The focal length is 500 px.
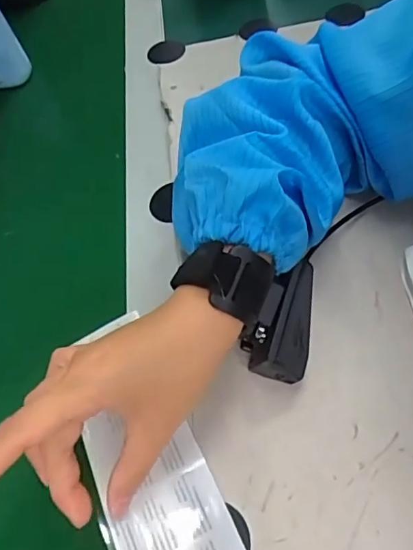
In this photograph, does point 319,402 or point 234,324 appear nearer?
point 234,324

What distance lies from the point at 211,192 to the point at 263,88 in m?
0.082

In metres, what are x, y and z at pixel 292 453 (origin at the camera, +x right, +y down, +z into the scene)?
(0.048, 0.097, 0.285)

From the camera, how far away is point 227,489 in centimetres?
28.2

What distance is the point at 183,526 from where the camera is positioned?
26.2 cm

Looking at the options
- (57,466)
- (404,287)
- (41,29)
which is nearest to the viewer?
(57,466)

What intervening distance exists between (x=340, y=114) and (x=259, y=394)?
0.580 ft

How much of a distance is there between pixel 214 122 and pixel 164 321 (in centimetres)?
14.7

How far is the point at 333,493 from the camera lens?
0.892 ft

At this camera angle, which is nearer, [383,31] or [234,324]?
[234,324]

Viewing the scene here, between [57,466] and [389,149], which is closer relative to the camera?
[57,466]

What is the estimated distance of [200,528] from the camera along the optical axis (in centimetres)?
26.2

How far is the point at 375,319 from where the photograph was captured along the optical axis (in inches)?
12.24

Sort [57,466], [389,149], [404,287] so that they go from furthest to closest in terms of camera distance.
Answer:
[404,287] > [389,149] > [57,466]

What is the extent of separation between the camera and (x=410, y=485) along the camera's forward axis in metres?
0.266

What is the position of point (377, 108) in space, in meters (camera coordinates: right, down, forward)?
(0.098, -0.095, 0.275)

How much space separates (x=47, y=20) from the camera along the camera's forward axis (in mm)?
573

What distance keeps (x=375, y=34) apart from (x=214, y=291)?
188 millimetres

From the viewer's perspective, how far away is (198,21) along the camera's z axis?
21.59 inches

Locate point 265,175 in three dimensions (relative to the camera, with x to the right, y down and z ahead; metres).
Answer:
(0.031, -0.051, 0.255)

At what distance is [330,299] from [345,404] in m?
0.064

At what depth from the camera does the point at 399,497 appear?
0.867 feet

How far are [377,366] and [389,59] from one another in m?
0.179
